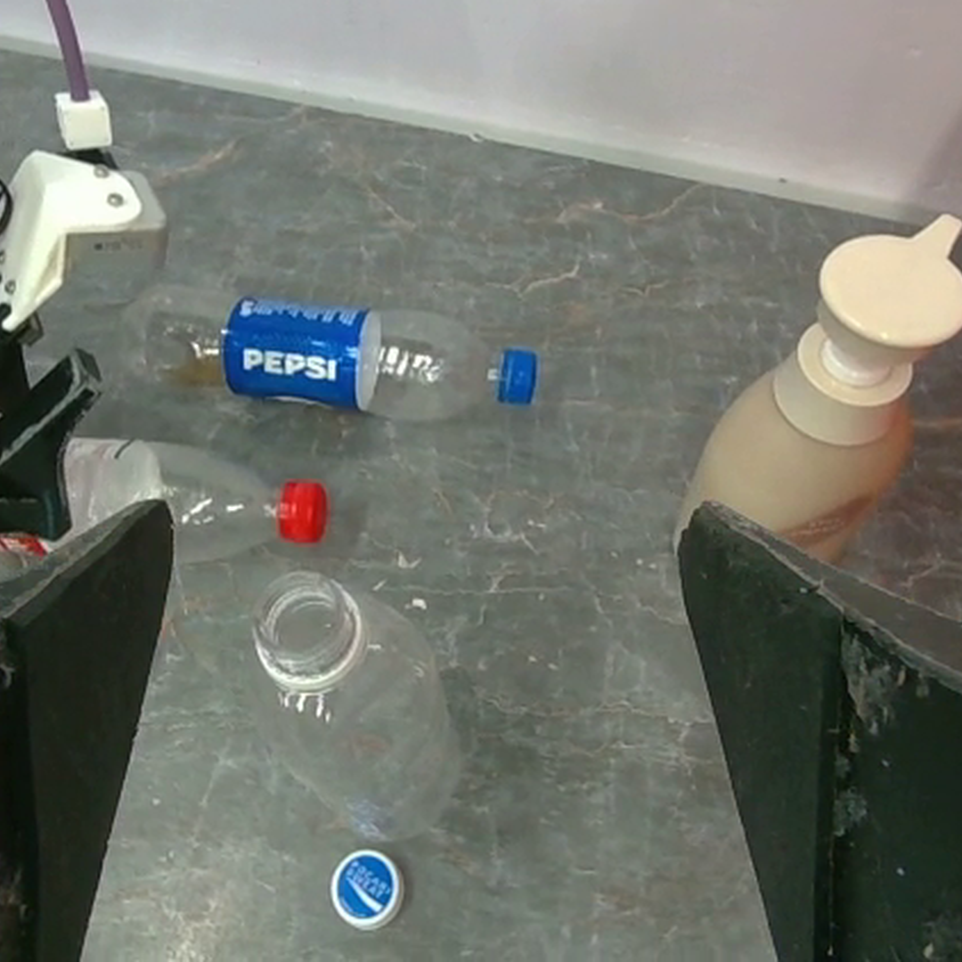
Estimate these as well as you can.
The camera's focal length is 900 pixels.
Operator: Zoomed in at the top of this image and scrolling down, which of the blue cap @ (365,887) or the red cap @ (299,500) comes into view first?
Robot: the red cap
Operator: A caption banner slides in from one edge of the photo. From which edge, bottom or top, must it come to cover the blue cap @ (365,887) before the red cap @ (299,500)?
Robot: bottom
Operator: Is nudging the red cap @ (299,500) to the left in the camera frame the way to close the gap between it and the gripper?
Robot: no
